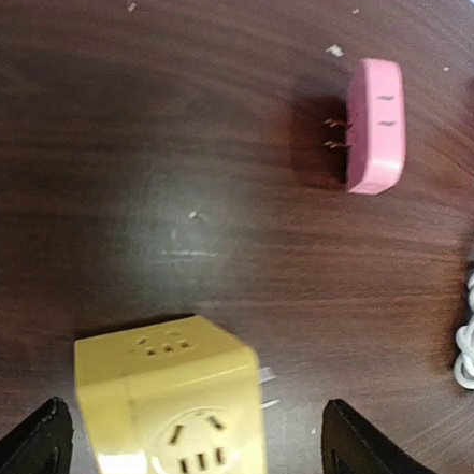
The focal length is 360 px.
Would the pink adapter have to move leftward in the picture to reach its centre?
yes
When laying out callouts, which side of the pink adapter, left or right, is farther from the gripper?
right
